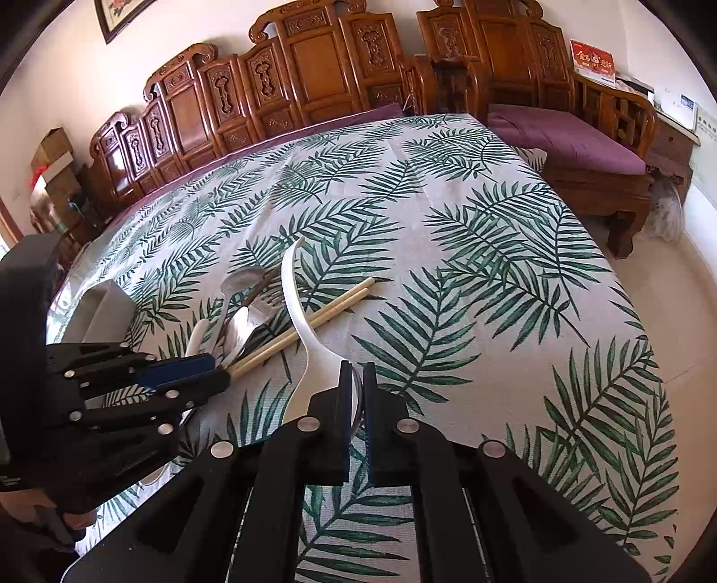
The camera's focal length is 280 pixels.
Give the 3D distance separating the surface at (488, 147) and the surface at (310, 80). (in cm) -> 97.9
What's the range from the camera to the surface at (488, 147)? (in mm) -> 329
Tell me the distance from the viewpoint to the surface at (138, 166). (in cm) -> 112.0
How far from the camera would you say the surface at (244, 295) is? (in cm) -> 23.8
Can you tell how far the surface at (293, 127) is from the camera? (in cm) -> 102.0
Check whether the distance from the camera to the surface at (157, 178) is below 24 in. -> Nope.
